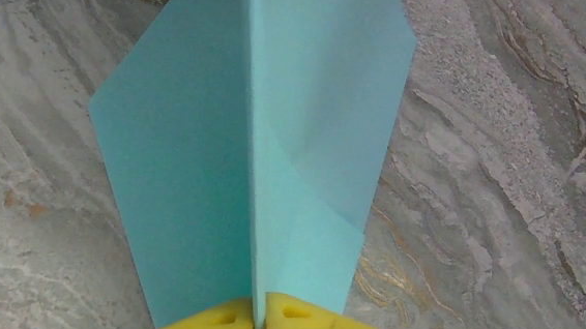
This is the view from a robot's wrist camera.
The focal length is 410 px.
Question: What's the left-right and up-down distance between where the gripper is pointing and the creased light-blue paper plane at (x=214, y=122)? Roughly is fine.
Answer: 1 cm to the left, 3 cm up

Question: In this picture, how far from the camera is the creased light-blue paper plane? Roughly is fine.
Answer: 13 cm

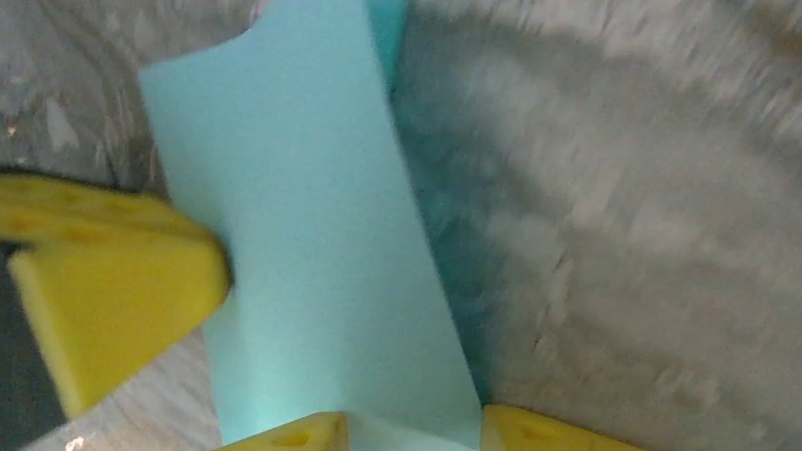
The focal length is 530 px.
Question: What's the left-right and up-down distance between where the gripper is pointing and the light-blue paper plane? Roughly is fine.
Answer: 3 cm to the left, 5 cm up

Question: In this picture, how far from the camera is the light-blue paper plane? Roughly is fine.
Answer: 10 cm

